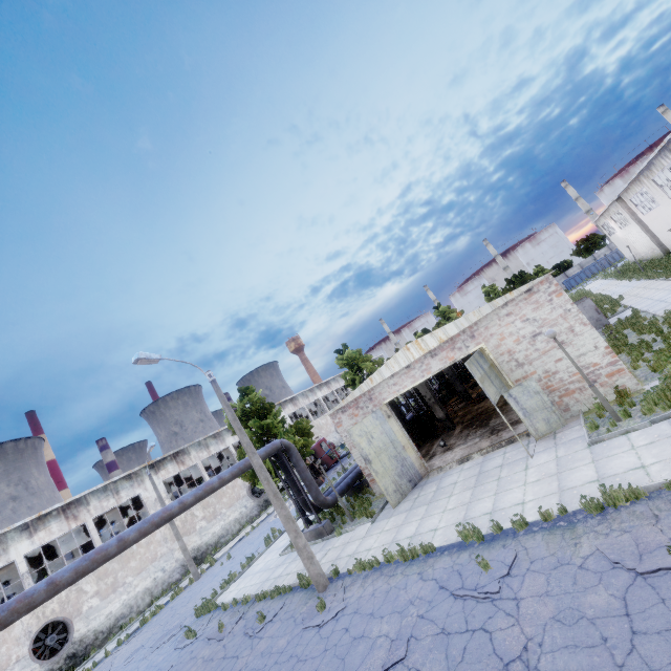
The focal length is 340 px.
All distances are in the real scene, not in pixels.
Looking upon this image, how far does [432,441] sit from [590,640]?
16459 mm

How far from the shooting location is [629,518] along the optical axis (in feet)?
22.4

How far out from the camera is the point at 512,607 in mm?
6531

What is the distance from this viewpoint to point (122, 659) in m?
17.7

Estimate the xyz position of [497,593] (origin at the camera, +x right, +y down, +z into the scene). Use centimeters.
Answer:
(341, 543, 705)

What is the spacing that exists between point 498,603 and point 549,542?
1.84 meters

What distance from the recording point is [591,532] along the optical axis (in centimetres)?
710

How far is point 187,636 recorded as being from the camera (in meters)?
14.9

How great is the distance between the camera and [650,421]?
9.36 metres

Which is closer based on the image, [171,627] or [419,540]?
[419,540]

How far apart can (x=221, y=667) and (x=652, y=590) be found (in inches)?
489

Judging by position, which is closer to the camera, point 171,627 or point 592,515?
point 592,515

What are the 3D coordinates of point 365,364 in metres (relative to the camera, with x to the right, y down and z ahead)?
(2.83, 2.73, 31.78)

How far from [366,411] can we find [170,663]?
518 inches

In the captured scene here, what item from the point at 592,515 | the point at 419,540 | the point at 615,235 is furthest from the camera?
the point at 615,235

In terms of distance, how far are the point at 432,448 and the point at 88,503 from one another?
87.8 feet

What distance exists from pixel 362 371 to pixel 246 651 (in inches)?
865

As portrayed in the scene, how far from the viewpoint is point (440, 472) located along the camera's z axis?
15.7 m

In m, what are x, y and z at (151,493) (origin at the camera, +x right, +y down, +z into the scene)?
(-16.29, 13.97, 29.70)

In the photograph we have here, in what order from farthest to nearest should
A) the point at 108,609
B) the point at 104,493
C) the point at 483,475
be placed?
1. the point at 104,493
2. the point at 108,609
3. the point at 483,475

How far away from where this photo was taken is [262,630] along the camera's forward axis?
11633 millimetres

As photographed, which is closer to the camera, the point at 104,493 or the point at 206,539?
the point at 104,493

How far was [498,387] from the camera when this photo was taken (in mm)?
12906
